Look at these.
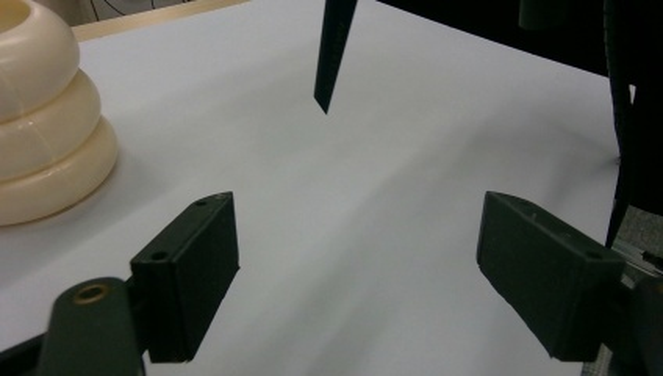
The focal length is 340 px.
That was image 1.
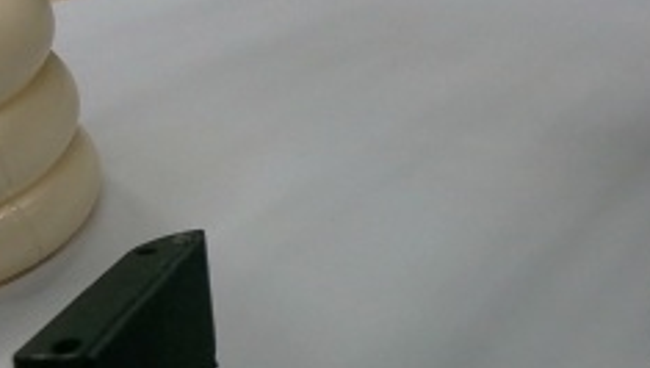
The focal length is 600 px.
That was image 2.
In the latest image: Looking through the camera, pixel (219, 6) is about 43.1 centimeters away.
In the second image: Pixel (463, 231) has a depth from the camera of 25.8 centimeters.
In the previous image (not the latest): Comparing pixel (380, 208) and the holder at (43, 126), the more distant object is pixel (380, 208).
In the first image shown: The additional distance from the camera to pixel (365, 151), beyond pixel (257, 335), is 11.7 centimeters.
